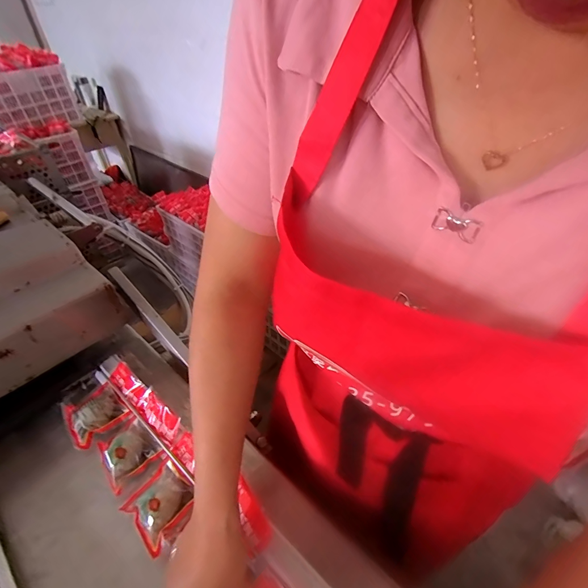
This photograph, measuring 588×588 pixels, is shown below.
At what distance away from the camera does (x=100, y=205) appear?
78.94 inches

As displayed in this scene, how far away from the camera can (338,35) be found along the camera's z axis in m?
0.17

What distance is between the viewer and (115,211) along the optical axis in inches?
80.67

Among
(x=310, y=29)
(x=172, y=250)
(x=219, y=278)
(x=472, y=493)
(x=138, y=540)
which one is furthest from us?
(x=172, y=250)

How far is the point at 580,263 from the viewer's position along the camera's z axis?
0.433ft

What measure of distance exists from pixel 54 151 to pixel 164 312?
97.9 centimetres

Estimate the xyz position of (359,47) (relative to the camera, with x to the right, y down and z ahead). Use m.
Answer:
(0.033, -0.124, 0.158)

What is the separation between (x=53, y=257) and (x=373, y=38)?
1.993ft

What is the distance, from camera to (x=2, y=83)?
1.46 meters

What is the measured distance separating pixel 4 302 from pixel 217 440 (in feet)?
1.41

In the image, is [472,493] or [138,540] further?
[138,540]

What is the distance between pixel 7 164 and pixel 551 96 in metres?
1.45

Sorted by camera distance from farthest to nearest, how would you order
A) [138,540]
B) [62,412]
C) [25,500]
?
[62,412] > [25,500] > [138,540]

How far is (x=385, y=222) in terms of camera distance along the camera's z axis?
18.8cm

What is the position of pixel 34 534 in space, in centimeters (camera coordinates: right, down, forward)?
(-32.8, 30.5, 39.8)

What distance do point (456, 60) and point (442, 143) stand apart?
36 mm

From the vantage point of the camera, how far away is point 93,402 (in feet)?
1.60

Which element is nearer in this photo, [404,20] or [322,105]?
[404,20]

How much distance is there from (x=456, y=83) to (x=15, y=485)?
26.43 inches

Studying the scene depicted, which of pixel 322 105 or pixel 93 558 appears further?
pixel 93 558

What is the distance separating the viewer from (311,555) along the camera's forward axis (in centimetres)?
49.9

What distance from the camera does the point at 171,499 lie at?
1.291 feet

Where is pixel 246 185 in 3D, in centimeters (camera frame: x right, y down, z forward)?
(-3.7, -8.3, 24.2)
